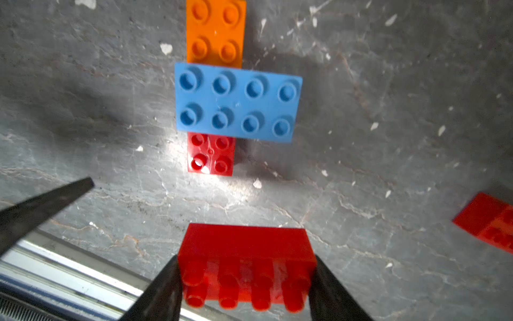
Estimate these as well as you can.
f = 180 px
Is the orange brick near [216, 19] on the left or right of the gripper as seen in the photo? My answer: left.
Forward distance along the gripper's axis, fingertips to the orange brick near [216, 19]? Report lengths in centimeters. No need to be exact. 6 centimeters from the fingertips.
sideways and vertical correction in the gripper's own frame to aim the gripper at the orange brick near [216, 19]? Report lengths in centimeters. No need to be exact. To center the orange brick near [216, 19] on the tool axis, the gripper moves 2 centimeters left and 11 centimeters up.
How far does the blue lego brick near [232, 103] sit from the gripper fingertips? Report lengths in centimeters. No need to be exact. Something like 8 centimeters.
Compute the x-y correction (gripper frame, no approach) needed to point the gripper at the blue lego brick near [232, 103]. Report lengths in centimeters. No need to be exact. You'd move 1 centimeter to the left and 7 centimeters up.
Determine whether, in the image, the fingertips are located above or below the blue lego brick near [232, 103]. In the image, the fingertips are below the blue lego brick near [232, 103].
